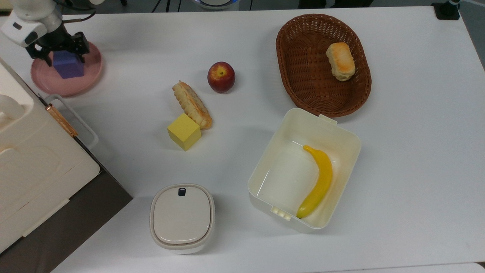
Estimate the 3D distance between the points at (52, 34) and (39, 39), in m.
0.04
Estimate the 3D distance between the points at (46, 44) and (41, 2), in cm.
13.3
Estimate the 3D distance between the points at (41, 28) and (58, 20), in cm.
4.3
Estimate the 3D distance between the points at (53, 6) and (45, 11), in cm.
2.6
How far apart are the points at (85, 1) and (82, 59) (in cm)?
26.1
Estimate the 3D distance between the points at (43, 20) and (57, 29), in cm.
5.6
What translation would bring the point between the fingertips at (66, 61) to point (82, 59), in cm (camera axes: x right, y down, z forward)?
4.8, -0.4, -1.1
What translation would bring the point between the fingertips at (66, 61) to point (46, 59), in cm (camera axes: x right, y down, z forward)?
-3.2, 0.3, -4.3
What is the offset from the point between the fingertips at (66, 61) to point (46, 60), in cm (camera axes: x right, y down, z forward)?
-3.5, 0.6, -4.1
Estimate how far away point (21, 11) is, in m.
0.72
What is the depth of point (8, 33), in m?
0.74
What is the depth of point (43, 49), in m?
0.88
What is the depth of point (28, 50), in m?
0.86
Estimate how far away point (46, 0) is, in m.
0.72
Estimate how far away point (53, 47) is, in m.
0.87
